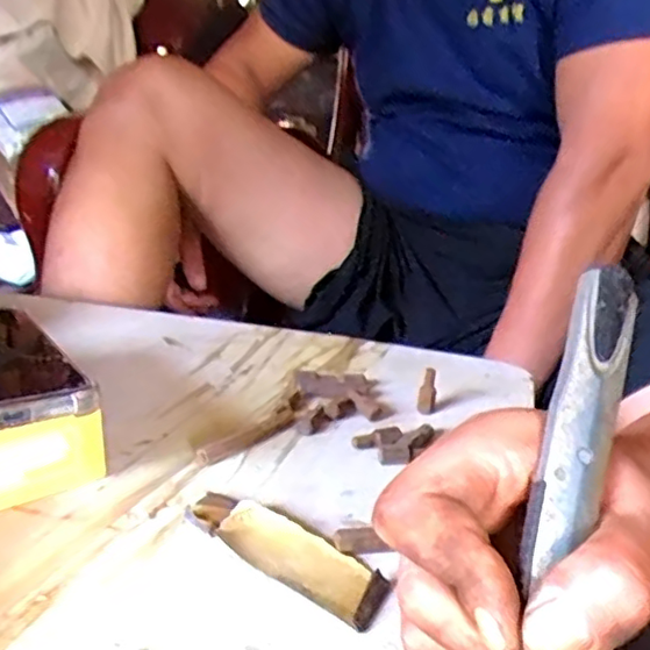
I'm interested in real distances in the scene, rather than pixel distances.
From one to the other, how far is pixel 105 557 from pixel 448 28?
26.35 inches

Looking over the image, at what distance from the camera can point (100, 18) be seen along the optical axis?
1436 mm

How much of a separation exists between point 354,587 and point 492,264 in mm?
550

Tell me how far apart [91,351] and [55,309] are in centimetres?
11.1

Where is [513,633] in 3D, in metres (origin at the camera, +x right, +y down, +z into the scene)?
(0.045, 0.073, 0.164)

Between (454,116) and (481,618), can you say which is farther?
(454,116)

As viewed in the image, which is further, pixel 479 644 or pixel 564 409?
pixel 564 409

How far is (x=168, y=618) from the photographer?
26.9cm

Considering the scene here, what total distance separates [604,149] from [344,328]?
34.7 cm

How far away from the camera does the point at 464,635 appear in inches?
6.93

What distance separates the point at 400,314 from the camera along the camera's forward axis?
82.1 cm

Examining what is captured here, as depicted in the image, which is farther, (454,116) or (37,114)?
(37,114)

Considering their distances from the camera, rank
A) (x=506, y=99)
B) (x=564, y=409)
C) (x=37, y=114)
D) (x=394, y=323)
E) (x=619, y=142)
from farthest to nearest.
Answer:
(x=37, y=114) > (x=394, y=323) > (x=506, y=99) > (x=619, y=142) > (x=564, y=409)

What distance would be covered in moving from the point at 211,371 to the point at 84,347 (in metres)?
0.11

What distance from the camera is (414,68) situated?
79.1cm

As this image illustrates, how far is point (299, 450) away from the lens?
0.40 meters

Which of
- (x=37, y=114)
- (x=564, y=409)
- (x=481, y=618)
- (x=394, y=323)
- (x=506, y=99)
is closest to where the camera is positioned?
(x=481, y=618)

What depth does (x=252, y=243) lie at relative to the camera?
811 millimetres

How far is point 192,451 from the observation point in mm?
383

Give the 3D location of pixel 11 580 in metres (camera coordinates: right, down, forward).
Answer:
(-0.131, 0.107, 0.287)

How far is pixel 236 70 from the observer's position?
0.95 m

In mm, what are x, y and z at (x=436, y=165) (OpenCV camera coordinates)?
(129, -184, 795)

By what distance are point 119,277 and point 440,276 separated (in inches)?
14.23
